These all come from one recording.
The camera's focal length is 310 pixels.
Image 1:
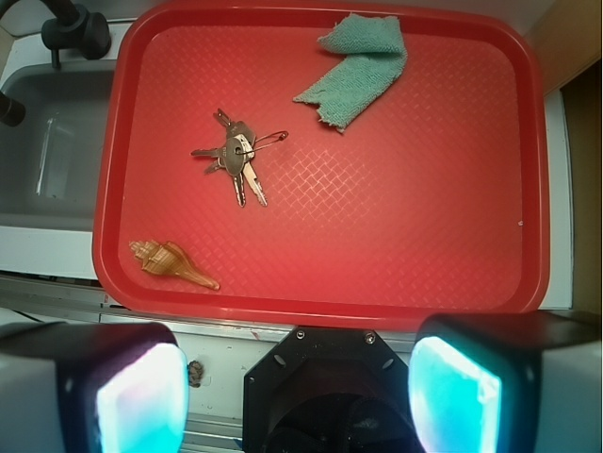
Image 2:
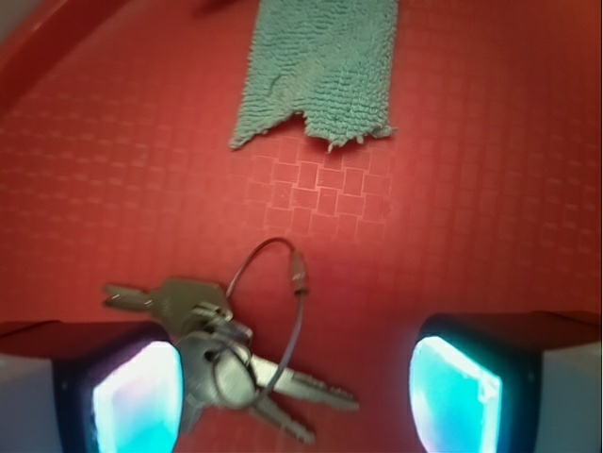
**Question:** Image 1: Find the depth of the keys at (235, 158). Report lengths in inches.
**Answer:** About 11.3 inches.

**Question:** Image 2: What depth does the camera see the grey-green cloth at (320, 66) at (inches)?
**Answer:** About 4.1 inches.

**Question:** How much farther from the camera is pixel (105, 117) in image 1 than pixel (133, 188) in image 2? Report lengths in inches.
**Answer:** 7.5 inches.

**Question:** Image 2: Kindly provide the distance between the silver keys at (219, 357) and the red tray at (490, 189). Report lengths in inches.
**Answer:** About 4.5 inches.

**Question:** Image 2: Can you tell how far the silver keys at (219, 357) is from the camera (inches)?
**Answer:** About 4.1 inches.

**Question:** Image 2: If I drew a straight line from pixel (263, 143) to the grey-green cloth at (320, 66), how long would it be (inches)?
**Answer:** About 1.3 inches.

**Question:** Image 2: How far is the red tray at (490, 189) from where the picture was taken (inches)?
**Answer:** About 4.3 inches.

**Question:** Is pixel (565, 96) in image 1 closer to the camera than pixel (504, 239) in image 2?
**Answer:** No.

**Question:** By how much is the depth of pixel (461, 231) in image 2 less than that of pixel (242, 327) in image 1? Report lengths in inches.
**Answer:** 6.7 inches.

